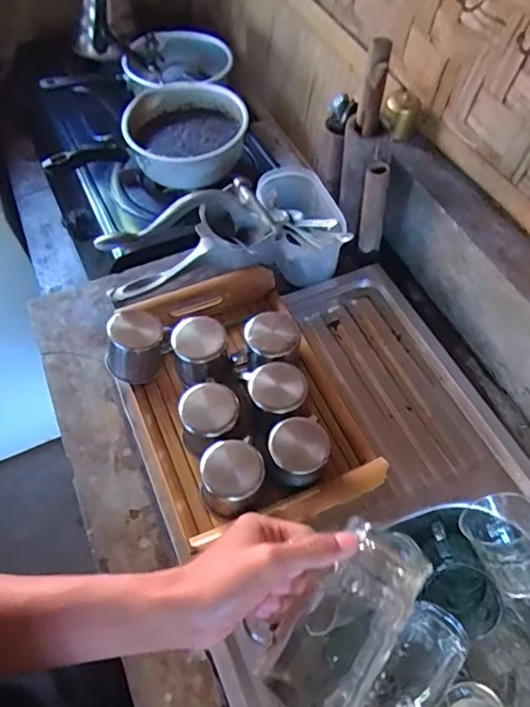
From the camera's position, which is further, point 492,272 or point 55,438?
point 55,438

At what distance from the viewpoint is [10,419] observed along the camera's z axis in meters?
1.451

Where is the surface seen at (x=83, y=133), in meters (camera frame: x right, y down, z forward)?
(-0.338, -0.407, 1.037)

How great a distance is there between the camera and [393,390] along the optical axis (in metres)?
0.683

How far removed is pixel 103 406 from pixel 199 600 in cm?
38.6

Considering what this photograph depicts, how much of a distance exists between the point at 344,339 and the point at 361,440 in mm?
160

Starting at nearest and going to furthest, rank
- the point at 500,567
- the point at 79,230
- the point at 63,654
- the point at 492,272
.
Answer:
the point at 63,654, the point at 500,567, the point at 492,272, the point at 79,230

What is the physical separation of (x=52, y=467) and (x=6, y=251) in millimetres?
731

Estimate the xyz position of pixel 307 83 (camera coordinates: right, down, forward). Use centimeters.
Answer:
(7.5, -48.1, 100.9)

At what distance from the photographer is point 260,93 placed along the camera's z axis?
119.0cm

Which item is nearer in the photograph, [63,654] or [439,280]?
[63,654]

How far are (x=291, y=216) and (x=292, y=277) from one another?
0.323 feet

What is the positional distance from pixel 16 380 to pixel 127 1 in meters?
0.886

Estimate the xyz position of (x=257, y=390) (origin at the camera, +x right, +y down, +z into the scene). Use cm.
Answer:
(-0.8, 4.2, 60.1)

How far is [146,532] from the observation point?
1.896 ft

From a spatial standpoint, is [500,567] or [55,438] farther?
[55,438]

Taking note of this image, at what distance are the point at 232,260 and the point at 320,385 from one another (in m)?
0.207

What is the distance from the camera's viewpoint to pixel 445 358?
71.6 cm

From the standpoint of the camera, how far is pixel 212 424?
0.568m

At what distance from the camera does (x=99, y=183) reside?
913 millimetres

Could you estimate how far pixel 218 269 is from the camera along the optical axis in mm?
748

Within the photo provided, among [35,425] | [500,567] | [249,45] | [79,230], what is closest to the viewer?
[500,567]

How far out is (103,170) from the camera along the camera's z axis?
902mm
